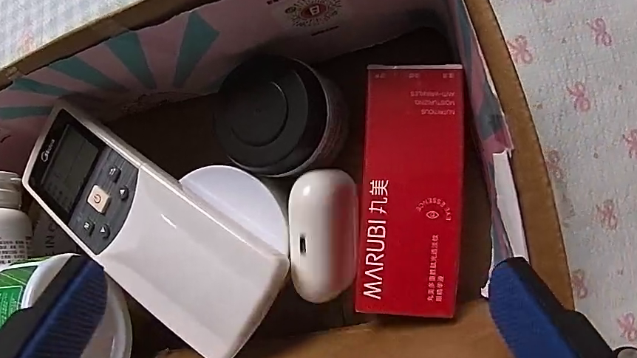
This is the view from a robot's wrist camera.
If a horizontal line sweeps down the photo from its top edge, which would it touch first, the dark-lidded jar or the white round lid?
The dark-lidded jar
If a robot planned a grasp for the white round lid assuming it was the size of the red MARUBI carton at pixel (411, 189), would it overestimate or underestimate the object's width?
Overestimate
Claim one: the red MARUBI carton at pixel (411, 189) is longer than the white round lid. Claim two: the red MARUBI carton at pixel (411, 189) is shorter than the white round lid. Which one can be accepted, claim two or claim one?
Claim one
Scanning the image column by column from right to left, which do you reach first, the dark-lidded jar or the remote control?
The dark-lidded jar
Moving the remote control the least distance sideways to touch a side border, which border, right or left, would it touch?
Left
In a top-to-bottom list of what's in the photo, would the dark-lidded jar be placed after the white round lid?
No
